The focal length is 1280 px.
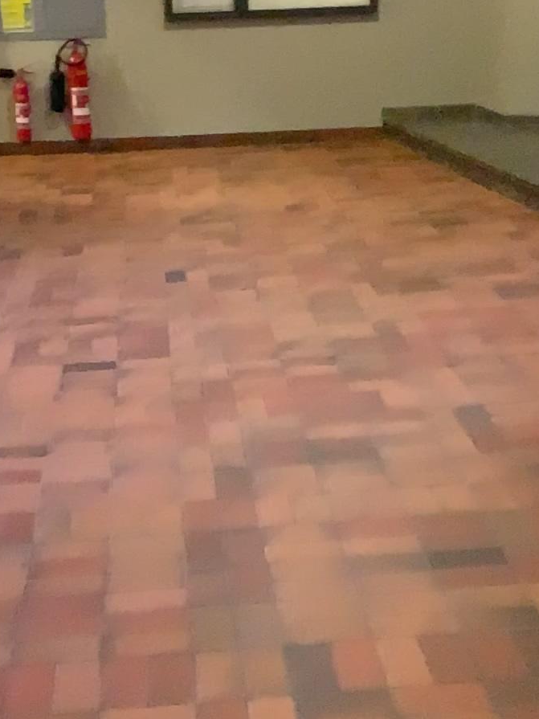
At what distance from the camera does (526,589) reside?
3.03 metres

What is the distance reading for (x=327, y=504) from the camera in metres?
3.51

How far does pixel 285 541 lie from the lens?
3315 mm

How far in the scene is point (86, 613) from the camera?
2.99 meters

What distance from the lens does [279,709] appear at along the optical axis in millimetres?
2590

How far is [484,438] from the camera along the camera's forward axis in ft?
12.9

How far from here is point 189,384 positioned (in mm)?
4495

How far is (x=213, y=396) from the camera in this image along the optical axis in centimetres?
437
